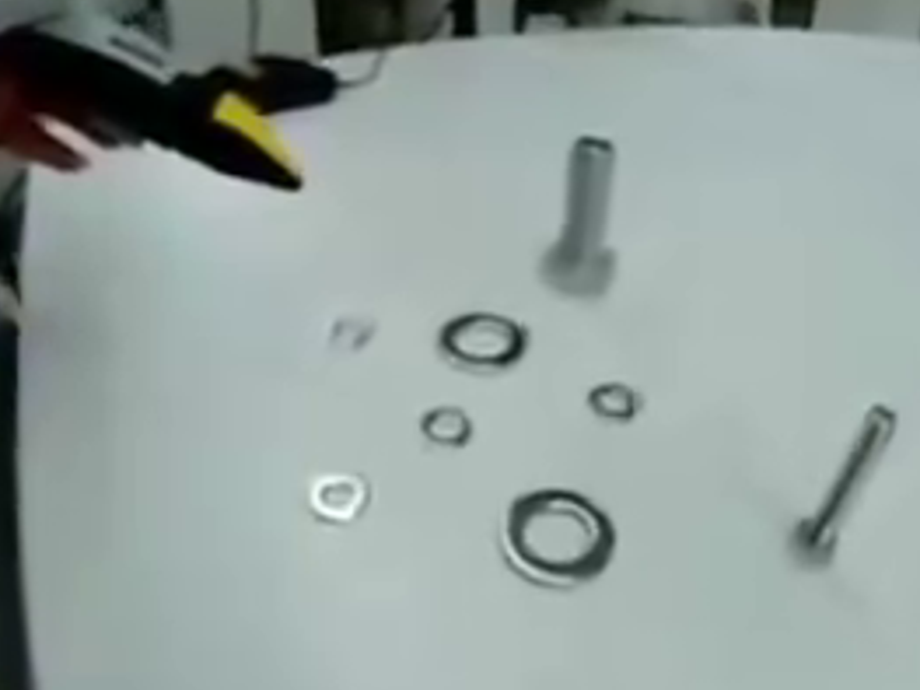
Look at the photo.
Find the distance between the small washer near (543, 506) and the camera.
23.5 cm
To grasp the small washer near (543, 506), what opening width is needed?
3.6 cm
